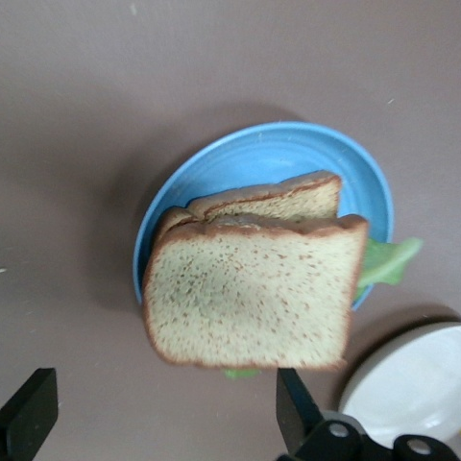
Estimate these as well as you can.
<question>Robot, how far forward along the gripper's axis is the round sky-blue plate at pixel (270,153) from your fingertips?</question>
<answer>8.6cm</answer>
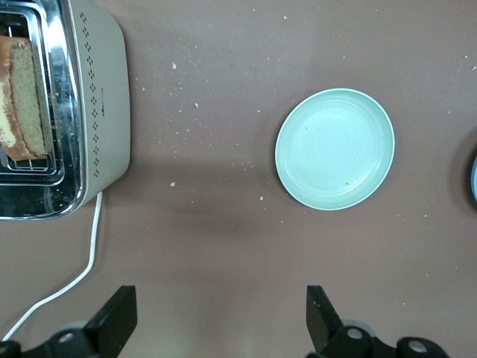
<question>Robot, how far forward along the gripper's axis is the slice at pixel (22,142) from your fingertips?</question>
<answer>8.3cm</answer>
